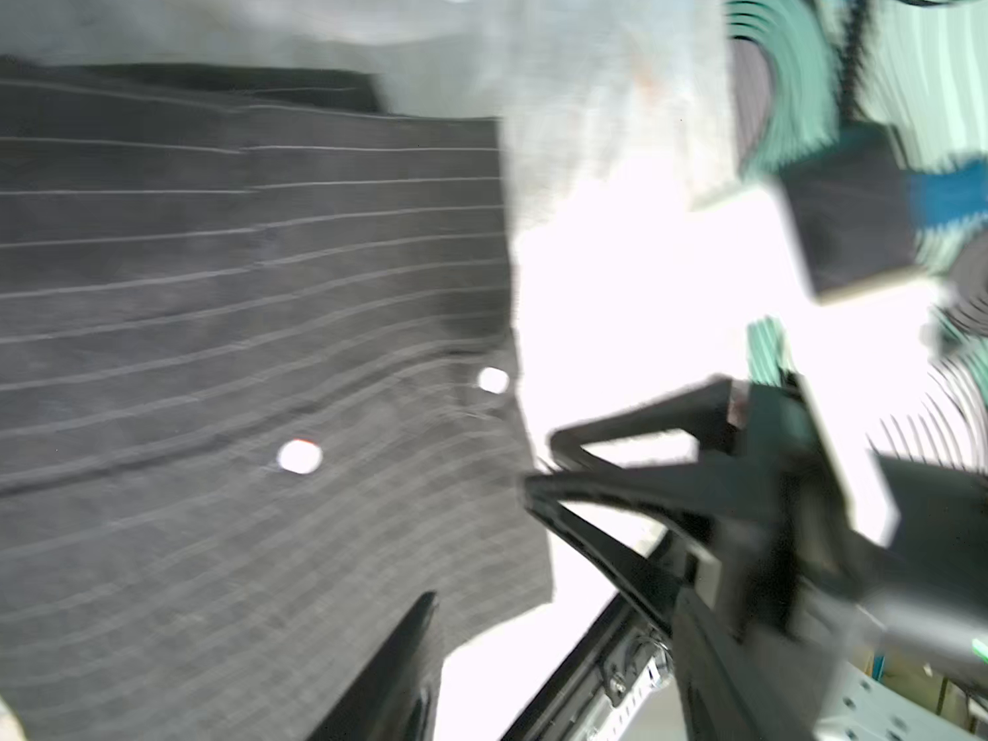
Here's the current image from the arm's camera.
Q: Before grasping the shirt seen at [207, 292], does the gripper need to go left?
A: Yes
Q: Tool tip moves 40mm along its heading. Still short of the shirt seen at [207, 292] afterwards?
A: Yes
